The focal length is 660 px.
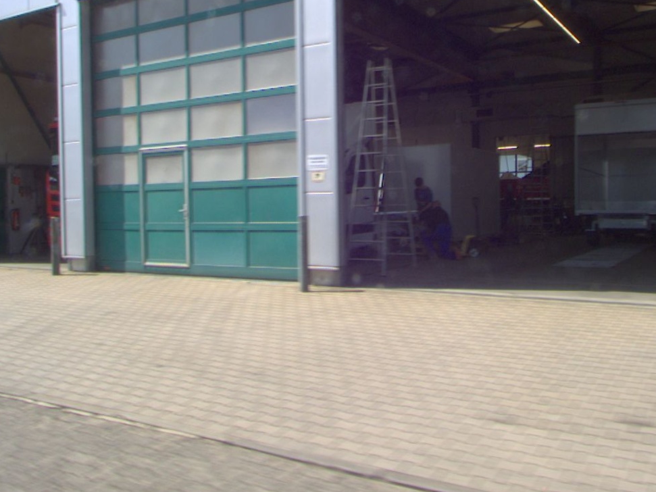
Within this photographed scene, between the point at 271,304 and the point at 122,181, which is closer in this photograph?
the point at 271,304

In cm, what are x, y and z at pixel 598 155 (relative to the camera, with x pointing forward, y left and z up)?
(1974, -813, 263)

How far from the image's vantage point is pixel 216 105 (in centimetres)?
1055

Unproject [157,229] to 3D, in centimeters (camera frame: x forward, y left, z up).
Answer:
(1139, 291, 28)

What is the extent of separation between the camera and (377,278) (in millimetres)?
10297

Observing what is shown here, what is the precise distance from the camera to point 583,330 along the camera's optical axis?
631 cm

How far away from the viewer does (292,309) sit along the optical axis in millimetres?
7892

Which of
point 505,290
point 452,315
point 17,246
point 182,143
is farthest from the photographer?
point 17,246

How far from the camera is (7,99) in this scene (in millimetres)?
17309

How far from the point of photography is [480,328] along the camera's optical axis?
6.65 metres

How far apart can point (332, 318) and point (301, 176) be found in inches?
108

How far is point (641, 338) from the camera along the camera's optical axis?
5.96 m

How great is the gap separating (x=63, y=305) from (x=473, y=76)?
81.0 feet

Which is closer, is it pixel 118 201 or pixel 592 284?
pixel 592 284

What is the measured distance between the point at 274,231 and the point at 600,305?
15.7 ft

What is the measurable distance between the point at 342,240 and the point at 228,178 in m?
2.35

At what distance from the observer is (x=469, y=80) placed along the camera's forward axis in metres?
29.4

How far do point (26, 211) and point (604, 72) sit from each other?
73.2ft

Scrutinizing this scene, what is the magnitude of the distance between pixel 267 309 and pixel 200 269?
10.9ft

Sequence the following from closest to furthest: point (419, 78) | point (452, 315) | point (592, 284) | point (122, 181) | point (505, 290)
point (452, 315) < point (505, 290) < point (592, 284) < point (122, 181) < point (419, 78)

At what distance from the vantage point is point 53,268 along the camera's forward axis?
12.5m

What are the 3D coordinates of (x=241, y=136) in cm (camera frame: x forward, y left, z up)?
(1030, 135, 164)

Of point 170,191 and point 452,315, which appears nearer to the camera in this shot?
point 452,315
